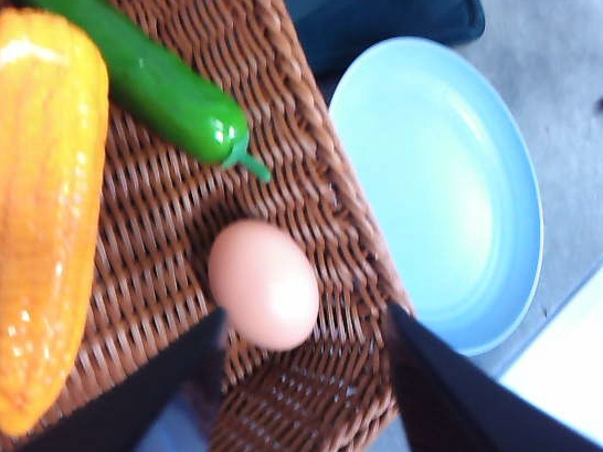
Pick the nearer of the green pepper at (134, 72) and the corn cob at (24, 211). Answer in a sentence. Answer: For the green pepper at (134, 72) versus the corn cob at (24, 211), closer to the camera is the corn cob.
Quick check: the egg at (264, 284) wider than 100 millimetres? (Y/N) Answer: N
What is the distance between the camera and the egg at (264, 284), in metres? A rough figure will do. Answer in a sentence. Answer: The depth of the egg at (264, 284) is 0.21 metres.
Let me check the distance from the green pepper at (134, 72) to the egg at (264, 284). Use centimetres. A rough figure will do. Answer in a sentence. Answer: The estimated distance from the egg at (264, 284) to the green pepper at (134, 72) is 10 centimetres.
